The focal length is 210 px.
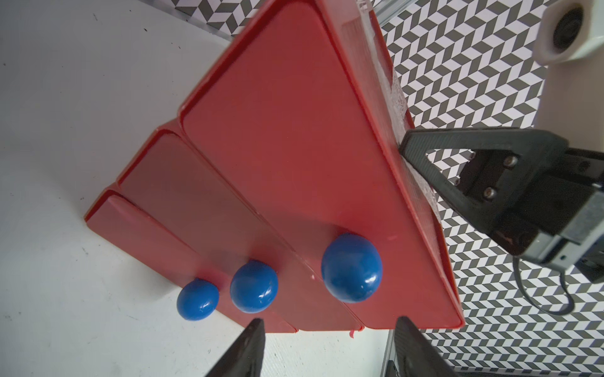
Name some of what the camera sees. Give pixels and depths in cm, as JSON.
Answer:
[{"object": "top blue knob", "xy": [351, 268], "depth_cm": 10.7}]

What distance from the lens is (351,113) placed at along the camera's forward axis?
0.077 meters

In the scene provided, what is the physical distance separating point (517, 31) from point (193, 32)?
0.582 m

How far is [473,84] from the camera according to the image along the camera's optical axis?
1.529 ft

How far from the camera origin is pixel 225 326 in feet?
0.753

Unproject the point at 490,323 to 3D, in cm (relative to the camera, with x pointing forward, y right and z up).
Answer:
(59.0, 49.6, -33.1)

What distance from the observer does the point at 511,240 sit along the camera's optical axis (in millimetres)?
129

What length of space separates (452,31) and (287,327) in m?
0.621

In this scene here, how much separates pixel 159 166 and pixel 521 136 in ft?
0.670

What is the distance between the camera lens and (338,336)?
15.65 inches

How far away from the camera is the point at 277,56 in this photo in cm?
6.9

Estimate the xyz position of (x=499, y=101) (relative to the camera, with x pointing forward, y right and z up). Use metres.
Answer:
(0.450, 0.397, 0.191)

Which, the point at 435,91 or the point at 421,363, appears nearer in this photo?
the point at 421,363

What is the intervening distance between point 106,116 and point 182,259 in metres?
0.144

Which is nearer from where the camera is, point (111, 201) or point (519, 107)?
point (111, 201)

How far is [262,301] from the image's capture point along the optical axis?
0.140 meters

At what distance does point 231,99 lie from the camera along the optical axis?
0.262 ft
